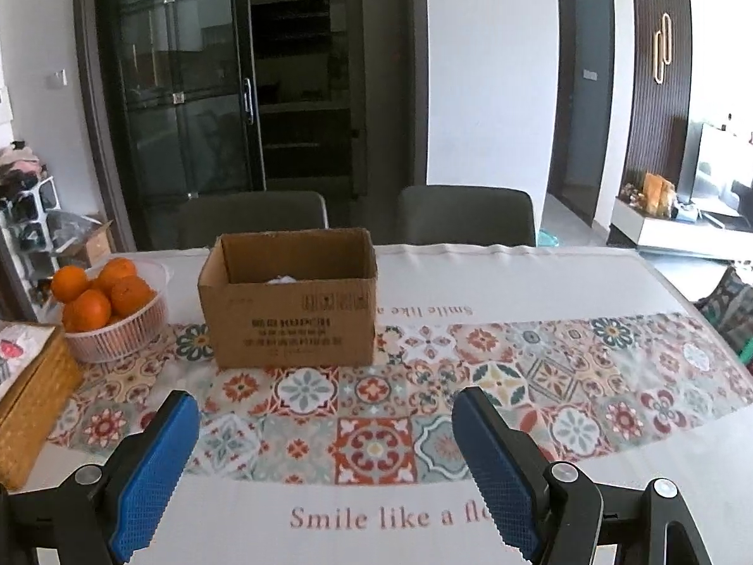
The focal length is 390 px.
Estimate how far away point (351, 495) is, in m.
0.383
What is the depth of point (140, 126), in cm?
163.0
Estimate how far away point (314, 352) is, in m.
0.541
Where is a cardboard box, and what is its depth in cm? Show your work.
Position in the image: (316, 320)
Endpoints: (201, 300), (376, 296)
Size in pixels = √((376 − 201)² + (300 − 296)²) = 175 px
Real size ≈ 22.6 cm
Depth = focal length × real size ÷ size in pixels = 390 × 22.6 ÷ 175 = 50.4 cm
